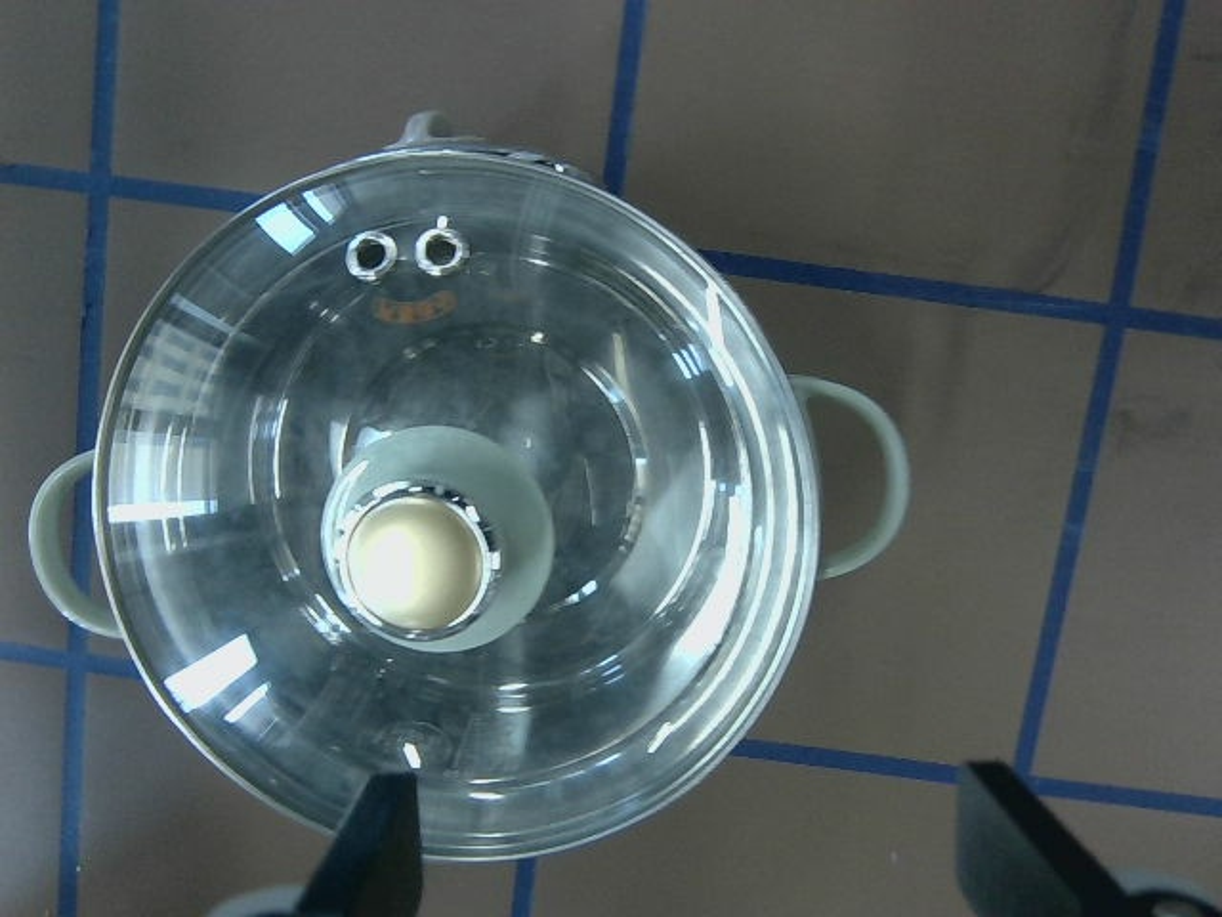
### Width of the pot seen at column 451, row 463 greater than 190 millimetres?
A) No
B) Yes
B

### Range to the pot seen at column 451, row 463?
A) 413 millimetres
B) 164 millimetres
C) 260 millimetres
C

